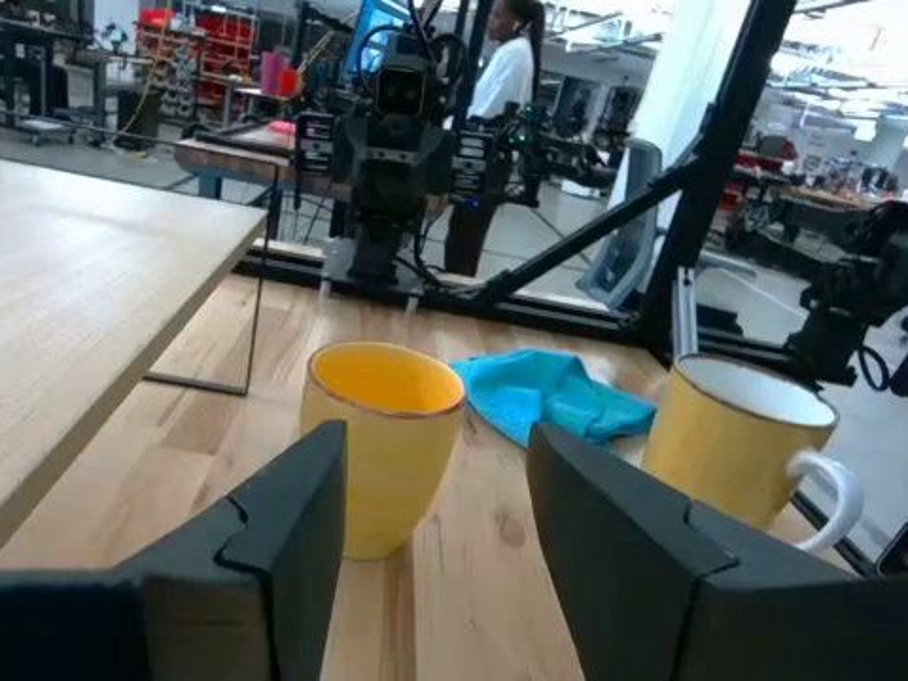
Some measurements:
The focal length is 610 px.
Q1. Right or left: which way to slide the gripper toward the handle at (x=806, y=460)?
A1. right

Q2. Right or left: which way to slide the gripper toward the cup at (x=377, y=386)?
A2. left

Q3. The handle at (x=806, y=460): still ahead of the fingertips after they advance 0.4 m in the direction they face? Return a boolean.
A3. false

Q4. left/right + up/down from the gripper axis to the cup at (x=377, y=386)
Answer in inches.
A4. left 0.8 in, down 3.6 in

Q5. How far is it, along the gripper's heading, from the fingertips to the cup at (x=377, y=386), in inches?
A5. 9.4 in

